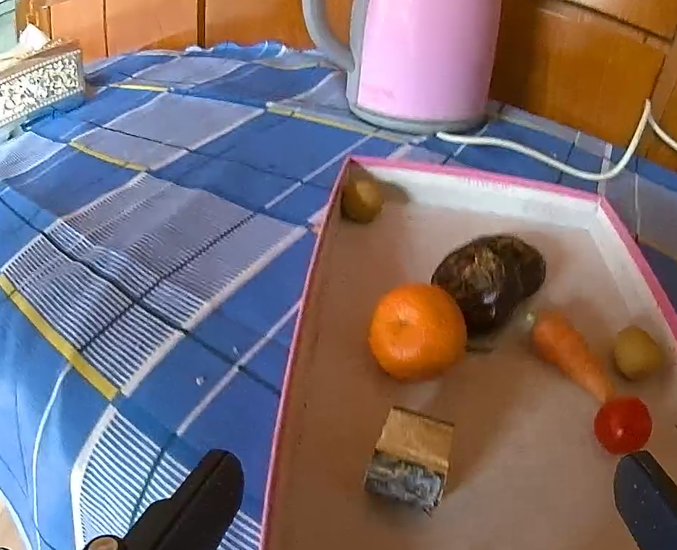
The real-world distance between the fish-slice toy at 409,461 and the carrot at 568,352 is approximately 4 inches.
The z-distance from the camera to the fish-slice toy at 409,461 is 5 inches.
Taking depth into account, the cherry tomato at 622,423 and the pink-rimmed shallow box at 314,281 are 6 inches apart.
The estimated depth of the dark purple fruit at 490,274 from the camera is 8 inches.
The distance between the lens and the cherry tomato at 622,423 is 6 inches.
The distance separating the spot at pixel 524,44 and the pink kettle at 422,3 is roughly 8 inches.
The depth of the pink kettle at 422,3 is 13 inches.
